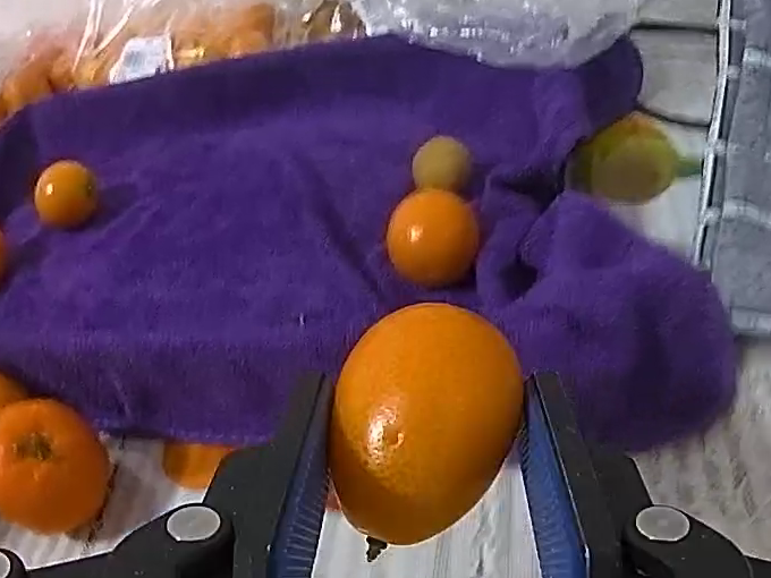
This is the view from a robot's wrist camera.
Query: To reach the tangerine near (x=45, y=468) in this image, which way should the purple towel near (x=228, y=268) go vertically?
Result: Down.
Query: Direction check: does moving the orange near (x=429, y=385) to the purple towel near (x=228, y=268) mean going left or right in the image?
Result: Left.
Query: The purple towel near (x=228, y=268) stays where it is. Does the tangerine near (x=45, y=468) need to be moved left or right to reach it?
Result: Right.
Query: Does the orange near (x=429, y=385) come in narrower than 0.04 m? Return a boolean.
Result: True
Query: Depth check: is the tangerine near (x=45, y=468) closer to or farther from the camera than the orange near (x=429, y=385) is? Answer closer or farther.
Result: Farther.
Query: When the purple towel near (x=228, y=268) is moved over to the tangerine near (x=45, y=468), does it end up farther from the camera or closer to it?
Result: Closer.
